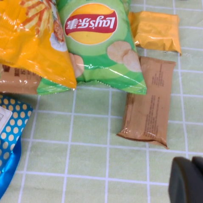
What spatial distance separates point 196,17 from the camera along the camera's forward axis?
1.396ft

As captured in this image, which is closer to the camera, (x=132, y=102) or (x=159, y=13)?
(x=132, y=102)

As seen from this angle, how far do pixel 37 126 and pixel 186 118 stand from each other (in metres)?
0.193

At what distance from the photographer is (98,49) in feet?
1.058

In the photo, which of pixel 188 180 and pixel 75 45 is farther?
pixel 75 45

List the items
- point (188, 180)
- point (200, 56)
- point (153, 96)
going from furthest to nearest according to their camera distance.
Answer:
point (200, 56) > point (153, 96) > point (188, 180)

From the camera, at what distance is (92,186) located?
0.296 metres

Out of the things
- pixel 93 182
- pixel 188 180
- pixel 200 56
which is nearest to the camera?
pixel 188 180

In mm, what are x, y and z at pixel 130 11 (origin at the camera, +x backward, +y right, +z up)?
(-422, 46, 145)

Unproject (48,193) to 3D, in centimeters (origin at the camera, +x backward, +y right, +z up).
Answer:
(-28.9, -6.0, -10.5)

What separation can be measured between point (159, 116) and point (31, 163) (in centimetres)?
16.6

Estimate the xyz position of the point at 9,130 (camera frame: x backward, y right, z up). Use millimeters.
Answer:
(-281, -103, -33)

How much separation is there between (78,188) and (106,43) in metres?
0.179

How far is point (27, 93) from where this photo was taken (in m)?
0.341

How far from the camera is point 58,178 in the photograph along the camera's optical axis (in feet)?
0.974

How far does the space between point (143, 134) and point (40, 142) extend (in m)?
0.127

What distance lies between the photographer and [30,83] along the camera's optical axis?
330 mm

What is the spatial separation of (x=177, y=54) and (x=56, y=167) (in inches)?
9.34

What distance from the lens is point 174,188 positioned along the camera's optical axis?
11.3cm

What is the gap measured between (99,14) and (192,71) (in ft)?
0.510

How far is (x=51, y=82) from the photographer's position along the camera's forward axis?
0.322 metres

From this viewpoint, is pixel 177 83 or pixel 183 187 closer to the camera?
pixel 183 187

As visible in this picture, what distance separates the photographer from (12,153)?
0.280 m
